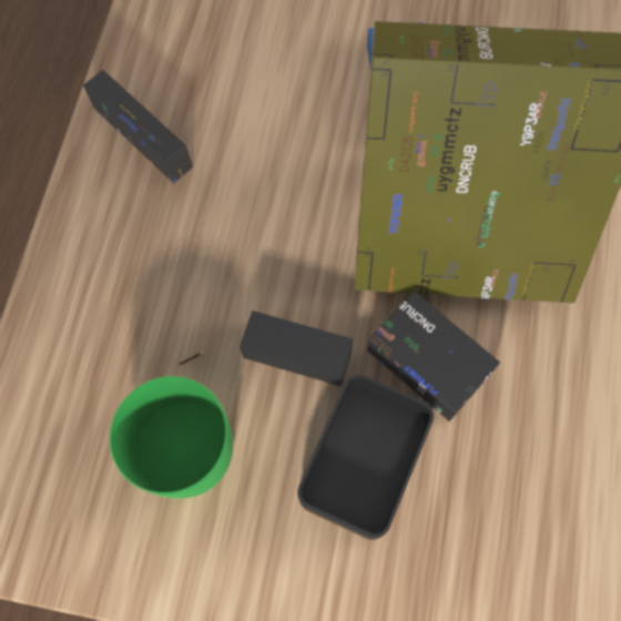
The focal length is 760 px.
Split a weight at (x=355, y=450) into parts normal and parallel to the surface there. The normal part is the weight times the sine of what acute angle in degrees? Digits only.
90

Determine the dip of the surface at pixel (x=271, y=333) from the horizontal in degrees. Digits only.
0

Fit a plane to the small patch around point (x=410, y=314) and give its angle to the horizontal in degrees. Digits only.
0

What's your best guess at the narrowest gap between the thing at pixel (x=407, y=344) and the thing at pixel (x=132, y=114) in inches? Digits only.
8

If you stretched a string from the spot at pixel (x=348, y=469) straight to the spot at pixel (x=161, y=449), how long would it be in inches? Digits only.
5

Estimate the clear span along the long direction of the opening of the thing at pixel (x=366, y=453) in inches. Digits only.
4

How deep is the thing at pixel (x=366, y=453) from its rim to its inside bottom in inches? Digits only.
1

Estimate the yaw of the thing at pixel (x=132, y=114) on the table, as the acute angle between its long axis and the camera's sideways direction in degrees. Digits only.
45

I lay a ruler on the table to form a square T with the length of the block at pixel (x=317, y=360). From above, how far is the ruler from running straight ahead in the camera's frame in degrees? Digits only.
17

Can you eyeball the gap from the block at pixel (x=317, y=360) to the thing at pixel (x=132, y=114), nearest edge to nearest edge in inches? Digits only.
6

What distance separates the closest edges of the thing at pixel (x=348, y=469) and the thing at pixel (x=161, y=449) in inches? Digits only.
2

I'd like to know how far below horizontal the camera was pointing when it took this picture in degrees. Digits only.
70

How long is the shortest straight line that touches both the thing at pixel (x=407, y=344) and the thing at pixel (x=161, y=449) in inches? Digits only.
5

